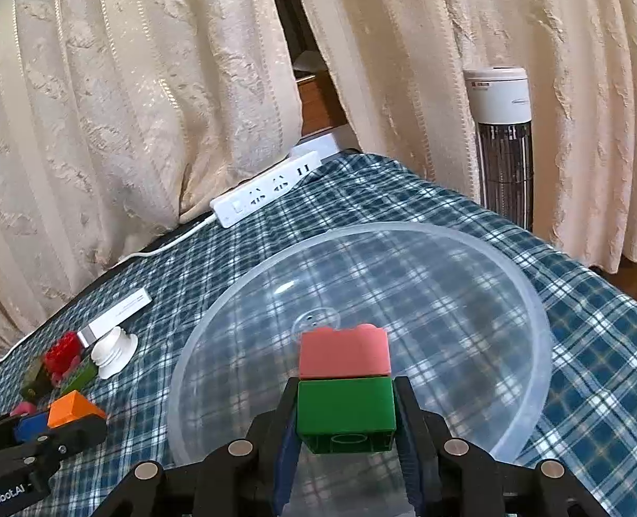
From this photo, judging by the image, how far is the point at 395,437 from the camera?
93 mm

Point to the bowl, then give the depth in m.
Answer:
(534, 353), 0.115 m

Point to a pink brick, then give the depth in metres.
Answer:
[344, 353], 0.108 metres

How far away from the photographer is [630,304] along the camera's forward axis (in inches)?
5.29

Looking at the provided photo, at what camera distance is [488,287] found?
0.20m

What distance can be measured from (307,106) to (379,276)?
422 mm

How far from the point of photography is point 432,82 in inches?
16.78

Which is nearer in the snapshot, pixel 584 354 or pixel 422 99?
pixel 584 354

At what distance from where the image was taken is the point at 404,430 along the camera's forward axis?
0.08m

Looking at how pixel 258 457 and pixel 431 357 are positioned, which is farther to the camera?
pixel 431 357

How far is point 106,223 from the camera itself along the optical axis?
49.6cm

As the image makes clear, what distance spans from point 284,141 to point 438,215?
27.3 centimetres

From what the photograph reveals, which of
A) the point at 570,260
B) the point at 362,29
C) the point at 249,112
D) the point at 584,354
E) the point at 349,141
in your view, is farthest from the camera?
the point at 349,141

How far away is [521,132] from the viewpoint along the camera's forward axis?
0.46 m

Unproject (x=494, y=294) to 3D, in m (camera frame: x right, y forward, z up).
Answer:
(0.115, 0.190, -0.021)

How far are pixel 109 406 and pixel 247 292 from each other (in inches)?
7.09

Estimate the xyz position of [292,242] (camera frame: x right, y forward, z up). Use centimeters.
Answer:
(-2.8, 35.1, 1.7)

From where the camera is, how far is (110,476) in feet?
0.56

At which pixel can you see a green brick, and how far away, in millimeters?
(347,408), 95 millimeters

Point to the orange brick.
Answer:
[73,411]
